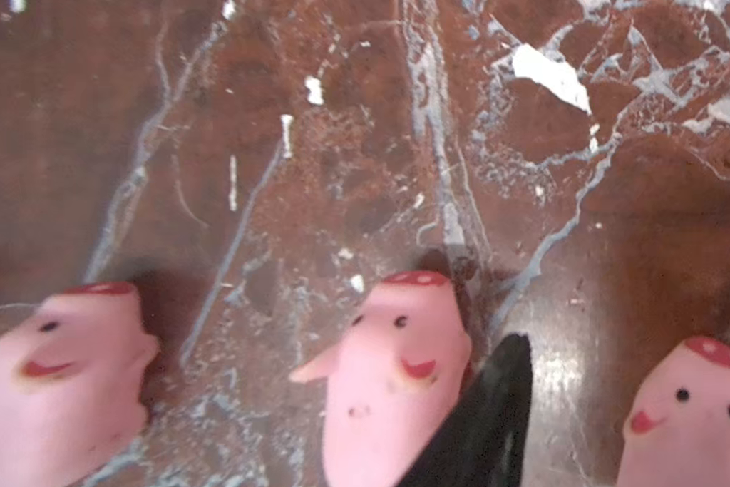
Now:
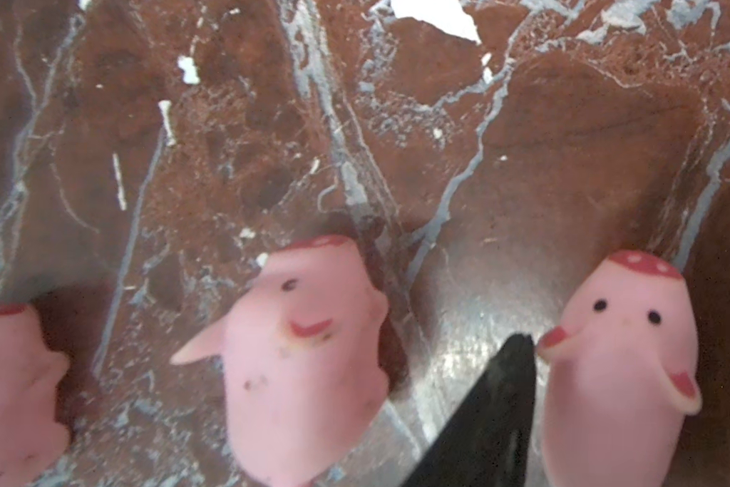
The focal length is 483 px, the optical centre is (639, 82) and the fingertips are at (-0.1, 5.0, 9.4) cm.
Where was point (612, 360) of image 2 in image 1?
[695, 454]
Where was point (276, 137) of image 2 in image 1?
[386, 168]
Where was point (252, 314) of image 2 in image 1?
[366, 345]
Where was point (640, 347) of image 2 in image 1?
[721, 443]
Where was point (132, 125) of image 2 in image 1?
[253, 132]
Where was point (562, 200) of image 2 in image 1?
[649, 276]
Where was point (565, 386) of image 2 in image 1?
[650, 474]
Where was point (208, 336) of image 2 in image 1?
[322, 357]
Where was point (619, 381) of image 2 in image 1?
[701, 475]
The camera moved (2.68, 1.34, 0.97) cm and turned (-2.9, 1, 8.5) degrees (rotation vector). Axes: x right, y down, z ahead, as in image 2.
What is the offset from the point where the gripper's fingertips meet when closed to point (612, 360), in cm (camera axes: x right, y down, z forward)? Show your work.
In image 1: (695, 454)
Lens distortion: small
Corrected for the turn = (695, 454) rotated by (2.9, -1, -8.5) degrees = (735, 405)
Parallax in x = 735 − 612 = 123 px
Pixels from centre = 735 − 639 = 96 px
Depth = (focal length × move right − pixels from centre × move ahead) / parallax = (483 × 2.68 − 96 × 0.97) / 123 = (1294.44 − 93.12) / 123 = 1201.32 / 123 = 9.8 cm
Right of the camera ≈ -0.5 cm
Down from the camera ≈ 5.3 cm
From the fingertips = (right, down, depth) − fingertips = (-0.5, 5.3, 9.8) − (-0.1, 5.0, 9.4) = (-0.4, 0.3, 0.4) cm
Is that point where the fingertips would close? yes
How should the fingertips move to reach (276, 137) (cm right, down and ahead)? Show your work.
In image 1: (386, 168)
Lens distortion: small
Corrected for the turn = (386, 168) rotated by (2.9, -1, -8.5) degrees = (391, 181)
Parallax in x = 391 − 276 = 115 px
Pixels from centre = 391 − 639 = -248 px
Depth = (focal length × move right − pixels from centre × move ahead) / parallax = (483 × 2.68 − (-248) × 0.97) / 115 = (1294.44 − (-240.56)) / 115 = 1535 / 115 = 13.3 cm
Right of the camera = (x − centre x) × depth / focal length = (276 − 639) × 13.3 / 483 = -10.0 cm
Down from the camera = (y − centre y) × depth / focal length = (137 − 82) × 13.3 / 483 = 1.5 cm
From the fingertips = (right, down, depth) − fingertips = (-10.0, 1.5, 13.3) − (-0.1, 5.0, 9.4) = (-9.9, -3.5, 3.9) cm
Is that point where the fingertips would close? no
